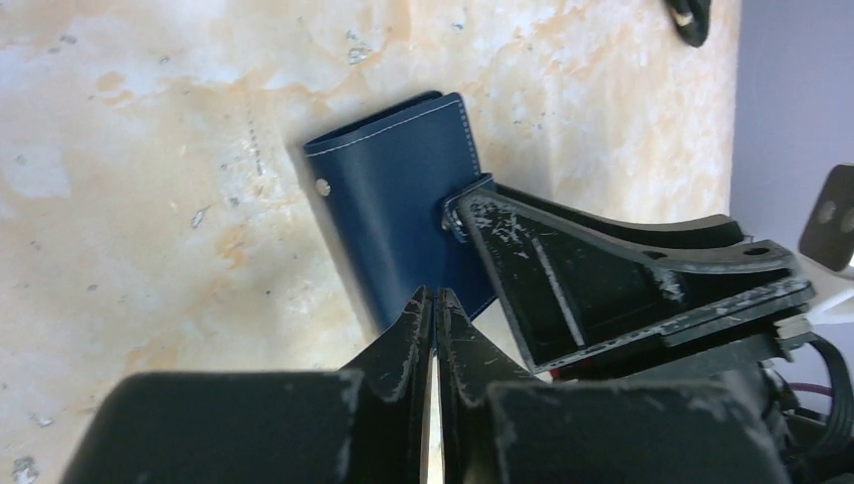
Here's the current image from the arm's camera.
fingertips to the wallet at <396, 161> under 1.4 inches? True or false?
False.
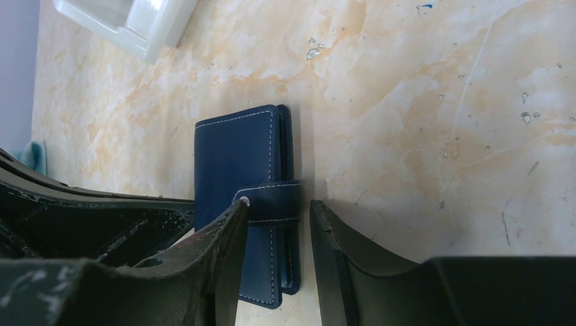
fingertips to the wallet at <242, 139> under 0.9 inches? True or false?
False.
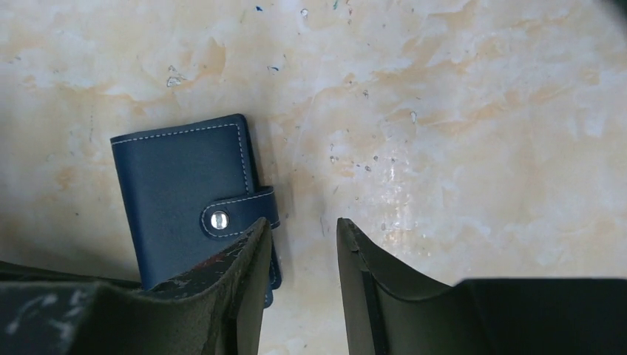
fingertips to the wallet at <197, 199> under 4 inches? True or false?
True.
